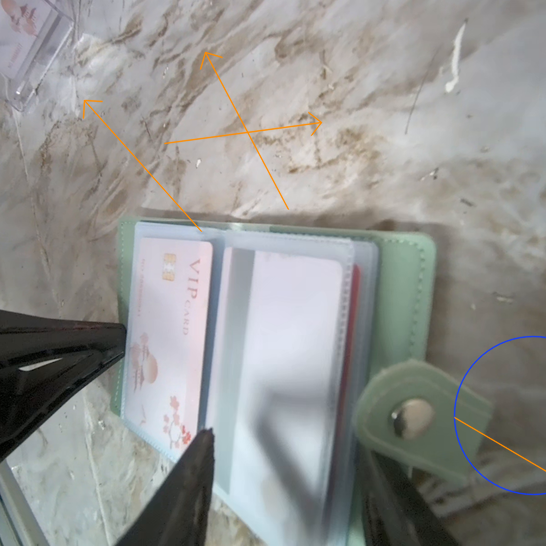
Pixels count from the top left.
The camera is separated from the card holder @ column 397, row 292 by 4 inches.
